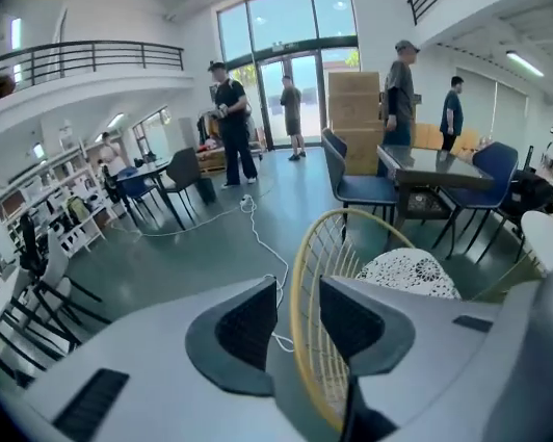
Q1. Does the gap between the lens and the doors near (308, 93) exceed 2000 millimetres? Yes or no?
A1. Yes.

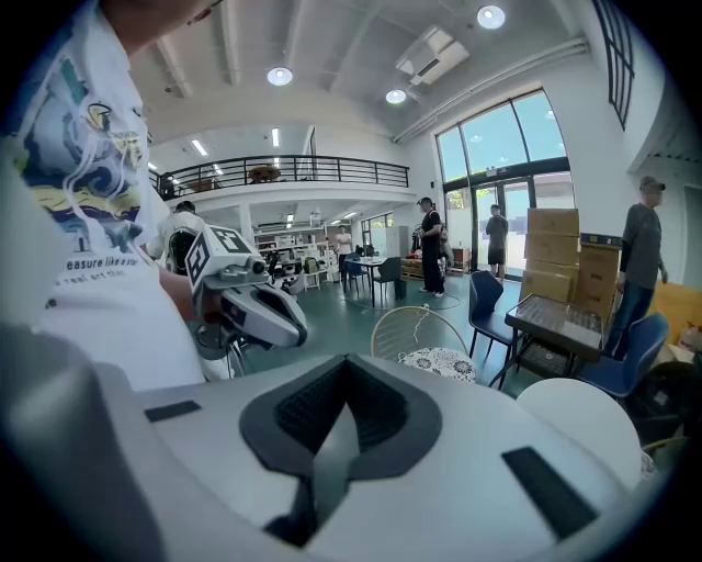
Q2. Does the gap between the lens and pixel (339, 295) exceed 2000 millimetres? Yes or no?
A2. Yes.

